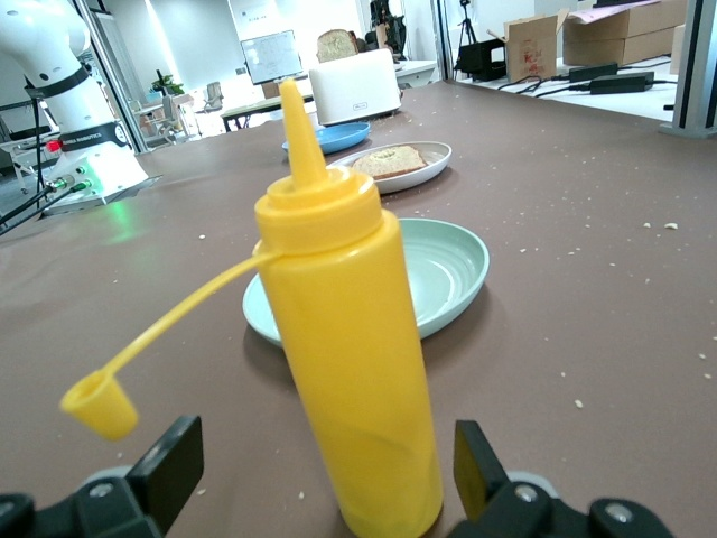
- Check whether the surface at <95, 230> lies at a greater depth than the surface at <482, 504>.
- yep
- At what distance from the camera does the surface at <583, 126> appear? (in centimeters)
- 69.9 cm
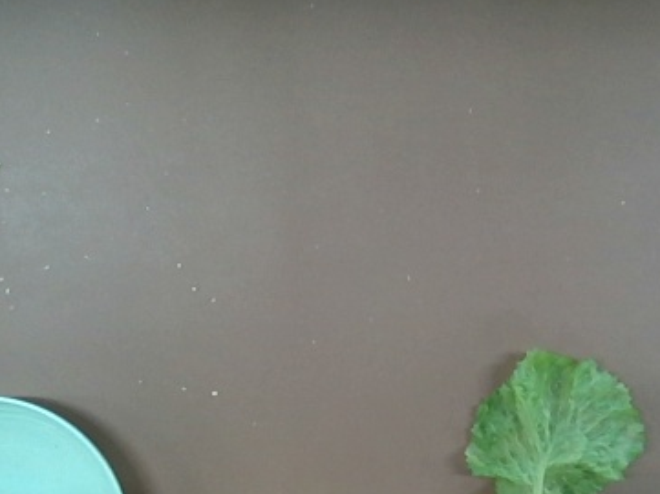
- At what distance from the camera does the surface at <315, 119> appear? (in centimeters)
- 51.6 cm
